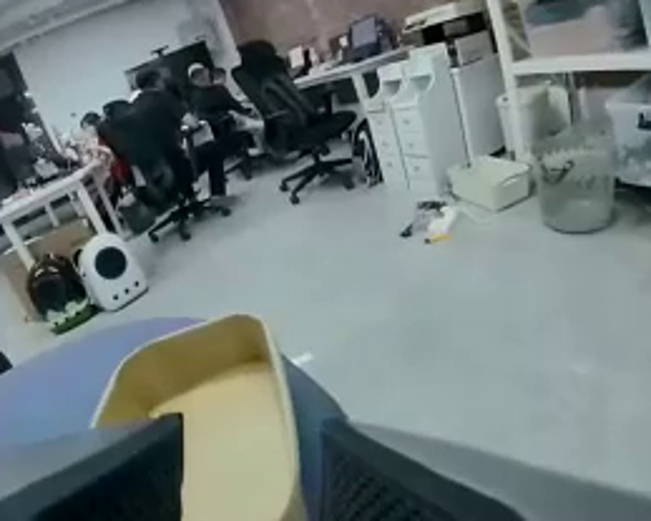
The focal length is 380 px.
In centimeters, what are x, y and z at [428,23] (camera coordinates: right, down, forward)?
(62.7, -131.4, 195.3)

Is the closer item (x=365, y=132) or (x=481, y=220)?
(x=481, y=220)

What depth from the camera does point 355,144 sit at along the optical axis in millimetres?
2403

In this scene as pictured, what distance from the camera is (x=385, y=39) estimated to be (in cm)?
254.2

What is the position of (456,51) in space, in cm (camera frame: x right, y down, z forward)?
(73.1, -109.0, 187.5)

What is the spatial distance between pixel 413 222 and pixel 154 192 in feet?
5.63

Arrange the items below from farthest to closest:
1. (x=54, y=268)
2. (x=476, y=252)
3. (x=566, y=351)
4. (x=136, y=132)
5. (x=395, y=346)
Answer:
(x=136, y=132)
(x=54, y=268)
(x=476, y=252)
(x=395, y=346)
(x=566, y=351)

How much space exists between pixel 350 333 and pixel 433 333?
279mm

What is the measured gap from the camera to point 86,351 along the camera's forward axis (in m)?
0.36

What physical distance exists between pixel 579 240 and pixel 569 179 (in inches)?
9.37

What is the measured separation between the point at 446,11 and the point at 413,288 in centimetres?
151.5

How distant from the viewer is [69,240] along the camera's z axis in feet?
6.18

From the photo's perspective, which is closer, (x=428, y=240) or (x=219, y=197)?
(x=428, y=240)

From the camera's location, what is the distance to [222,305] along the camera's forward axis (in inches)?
66.58

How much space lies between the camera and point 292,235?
2142 mm

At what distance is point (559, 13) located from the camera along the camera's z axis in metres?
1.22

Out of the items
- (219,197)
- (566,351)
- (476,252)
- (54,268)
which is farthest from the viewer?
(219,197)

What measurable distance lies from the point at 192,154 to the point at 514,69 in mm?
2148

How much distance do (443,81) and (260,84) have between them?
1.21 m

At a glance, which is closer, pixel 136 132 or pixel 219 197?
pixel 136 132

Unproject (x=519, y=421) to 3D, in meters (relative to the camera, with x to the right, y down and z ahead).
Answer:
(0.479, 0.389, 0.882)

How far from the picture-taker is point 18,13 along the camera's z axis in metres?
2.82

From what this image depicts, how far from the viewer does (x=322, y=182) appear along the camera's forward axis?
277.6cm
